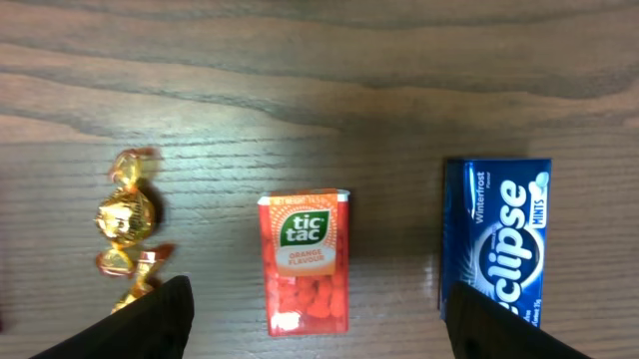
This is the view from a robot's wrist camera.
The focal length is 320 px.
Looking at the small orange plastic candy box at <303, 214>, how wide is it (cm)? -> 3.6
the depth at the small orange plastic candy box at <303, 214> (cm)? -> 13.6
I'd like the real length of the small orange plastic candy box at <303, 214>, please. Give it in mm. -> 64
